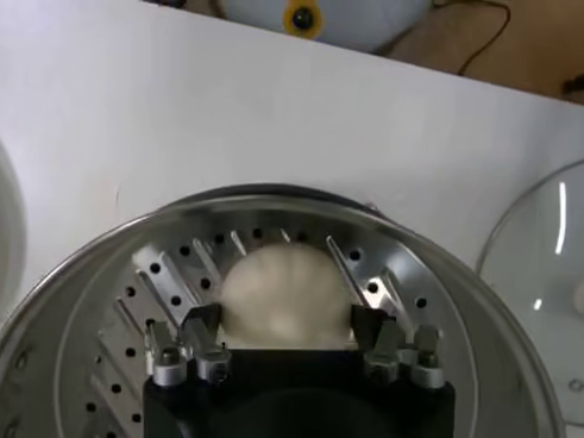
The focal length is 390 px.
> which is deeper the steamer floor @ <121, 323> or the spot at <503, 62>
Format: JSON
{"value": "spot at <503, 62>"}
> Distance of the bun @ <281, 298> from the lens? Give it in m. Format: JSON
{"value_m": 0.220}
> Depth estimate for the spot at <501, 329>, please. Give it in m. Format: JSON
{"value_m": 0.189}
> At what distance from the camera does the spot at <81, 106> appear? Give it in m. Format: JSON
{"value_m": 0.365}
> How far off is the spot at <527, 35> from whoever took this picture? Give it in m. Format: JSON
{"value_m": 1.059}
